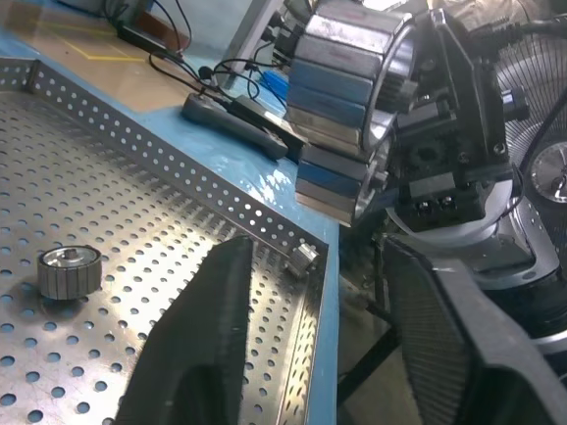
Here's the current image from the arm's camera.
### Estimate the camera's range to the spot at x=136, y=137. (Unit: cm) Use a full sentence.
Relative to the camera, the spot at x=136, y=137 sits at a depth of 41.3 cm.

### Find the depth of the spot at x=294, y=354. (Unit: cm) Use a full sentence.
The depth of the spot at x=294, y=354 is 28.6 cm.

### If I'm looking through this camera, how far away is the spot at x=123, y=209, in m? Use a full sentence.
The distance between the lens and the spot at x=123, y=209 is 0.331 m.

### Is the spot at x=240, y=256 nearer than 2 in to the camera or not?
no

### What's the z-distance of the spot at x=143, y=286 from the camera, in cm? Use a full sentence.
From where the picture was taken, the spot at x=143, y=286 is about 26.8 cm away.

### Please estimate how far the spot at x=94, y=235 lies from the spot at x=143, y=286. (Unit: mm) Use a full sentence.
The Euclidean distance from the spot at x=94, y=235 to the spot at x=143, y=286 measures 57 mm.

